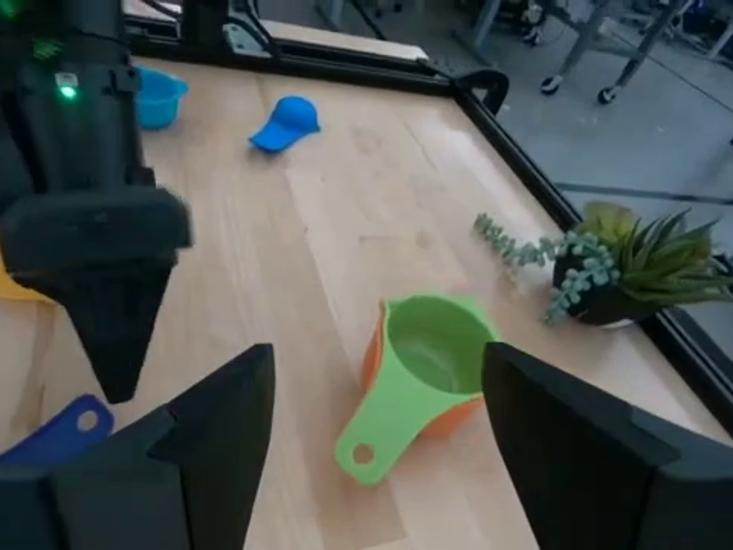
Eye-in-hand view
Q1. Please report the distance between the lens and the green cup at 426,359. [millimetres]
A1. about 334 millimeters

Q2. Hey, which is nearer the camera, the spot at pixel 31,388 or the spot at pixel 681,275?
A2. the spot at pixel 31,388

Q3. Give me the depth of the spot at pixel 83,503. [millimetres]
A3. about 37 millimeters

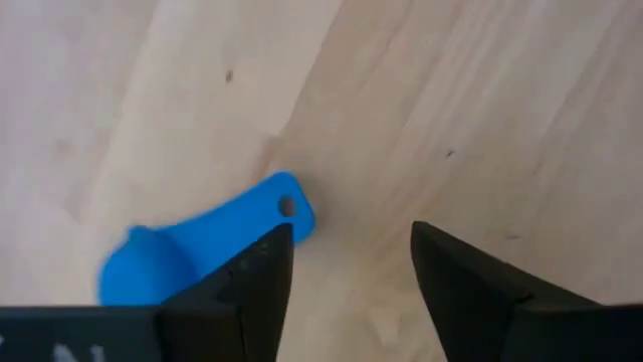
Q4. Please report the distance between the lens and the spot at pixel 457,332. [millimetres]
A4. about 78 millimeters

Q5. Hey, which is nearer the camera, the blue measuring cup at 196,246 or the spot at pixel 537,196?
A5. the spot at pixel 537,196

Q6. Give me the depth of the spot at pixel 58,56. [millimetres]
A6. about 193 millimeters

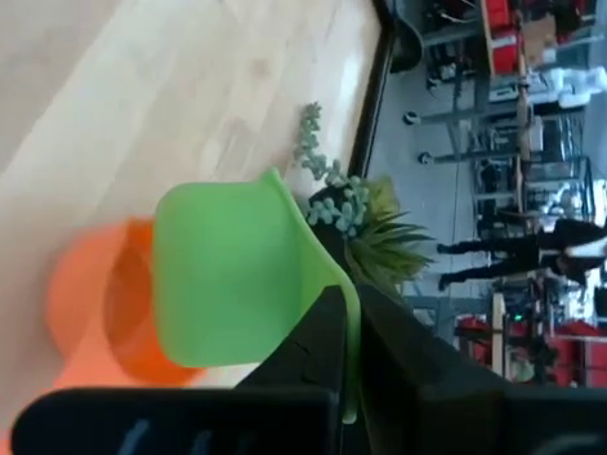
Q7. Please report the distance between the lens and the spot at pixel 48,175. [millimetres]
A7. about 191 millimeters

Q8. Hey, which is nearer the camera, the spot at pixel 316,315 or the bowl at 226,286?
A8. the spot at pixel 316,315

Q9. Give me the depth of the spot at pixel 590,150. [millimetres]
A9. about 3898 millimeters

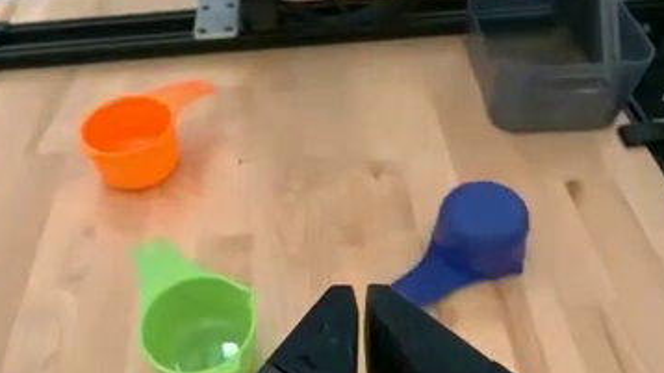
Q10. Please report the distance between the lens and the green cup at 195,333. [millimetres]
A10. about 448 millimeters

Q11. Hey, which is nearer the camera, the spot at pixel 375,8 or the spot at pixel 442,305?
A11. the spot at pixel 442,305

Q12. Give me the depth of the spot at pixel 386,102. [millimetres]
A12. about 651 millimeters

